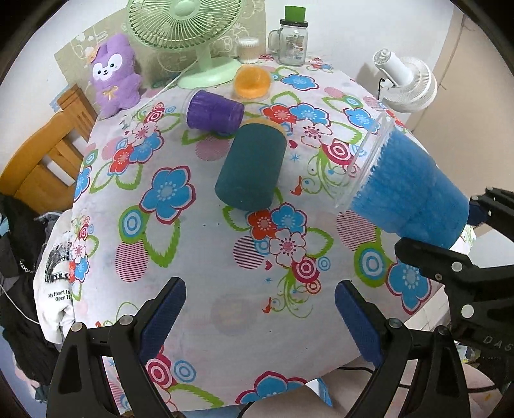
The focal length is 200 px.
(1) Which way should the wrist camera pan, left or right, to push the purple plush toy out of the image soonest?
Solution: right
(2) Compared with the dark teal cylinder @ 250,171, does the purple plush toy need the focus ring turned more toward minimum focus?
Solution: no
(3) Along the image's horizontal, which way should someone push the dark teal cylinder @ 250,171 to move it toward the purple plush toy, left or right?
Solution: left
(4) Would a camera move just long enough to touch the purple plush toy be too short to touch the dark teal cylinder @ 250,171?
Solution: no
